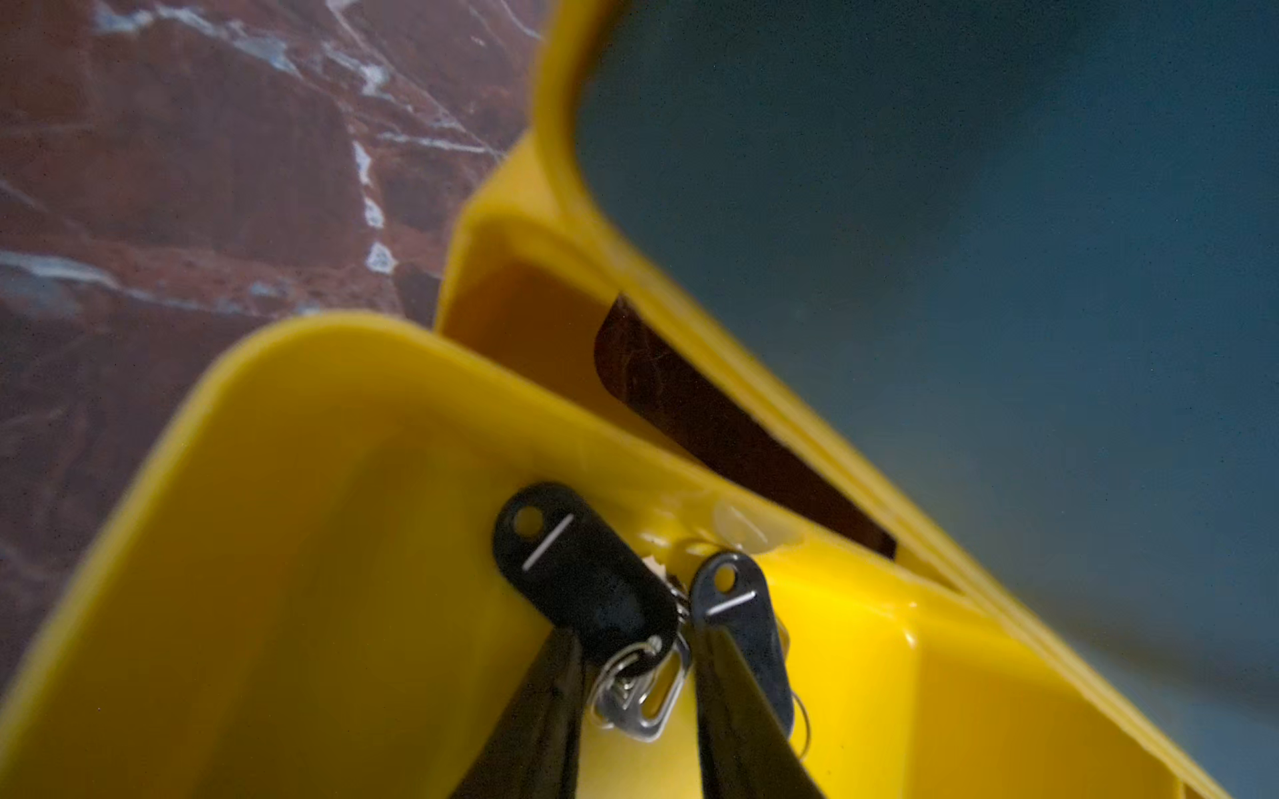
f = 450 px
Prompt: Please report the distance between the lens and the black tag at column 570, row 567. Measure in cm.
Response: 10.1 centimetres

